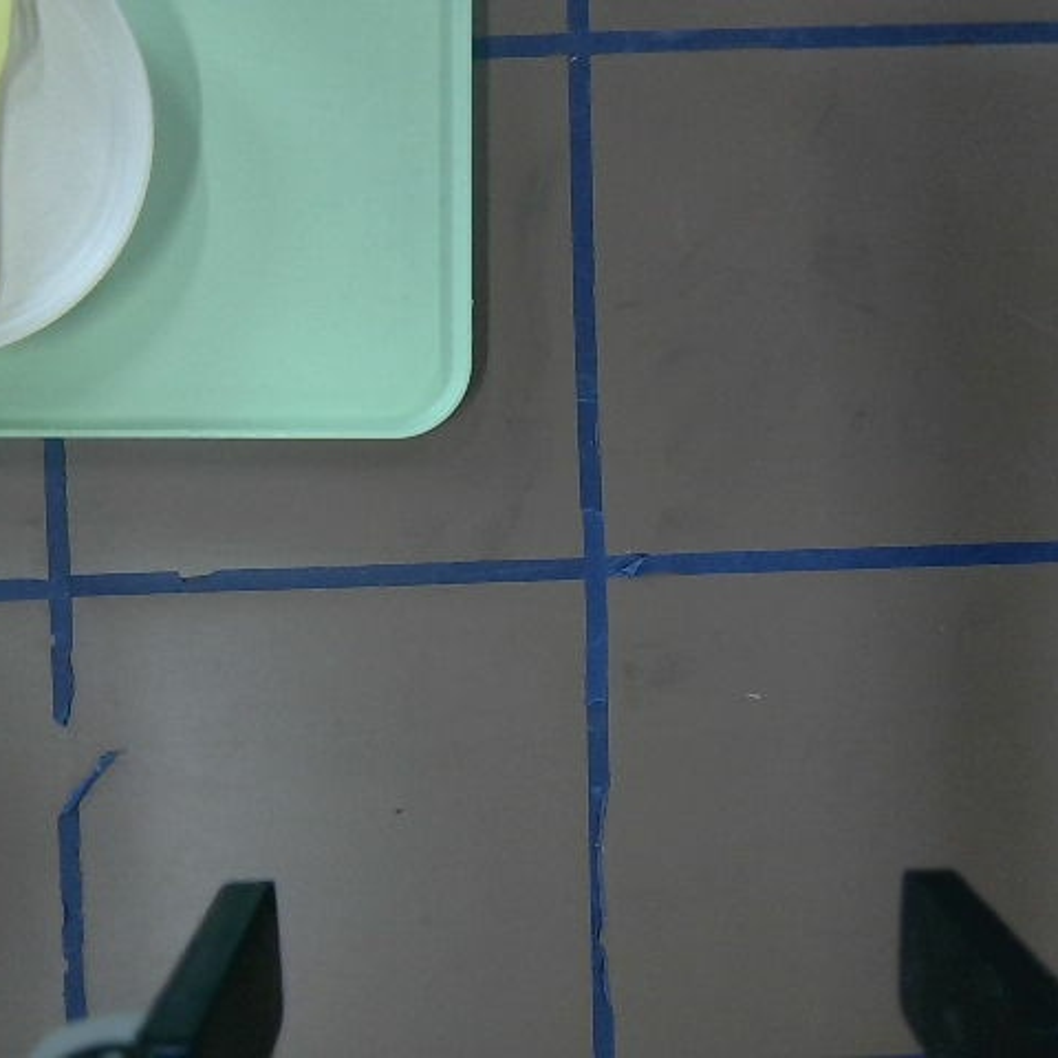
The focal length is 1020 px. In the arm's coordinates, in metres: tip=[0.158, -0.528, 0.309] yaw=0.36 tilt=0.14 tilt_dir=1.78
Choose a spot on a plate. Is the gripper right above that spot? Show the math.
Plate: at (78, 115)
Going straight down, the gripper lands at: (526, 682)
Gap right in the picture ≈ -0.195 m
Gap up in the picture ≈ 0.260 m
Picture right, in the arm's axes = (cos(yaw), sin(yaw)) = (cos(0.36), sin(0.36)) = (0.936, 0.352)
Picture up, in the arm's axes = (-sin(yaw), cos(yaw)) = (-0.352, 0.936)
Move = gap right × picture right + gap up × picture up = -0.195 × (0.936, 0.352) + 0.260 × (-0.352, 0.936) = (-0.274, 0.175) m
Target = tip + move = (0.158, -0.528) + (-0.274, 0.175) = (-0.116, -0.353) m
Distance to move = √((-0.274)² + 0.175²) = 0.325 m
Lined up (within 0.02 m)? 0.325 ≥ 0.02, so no
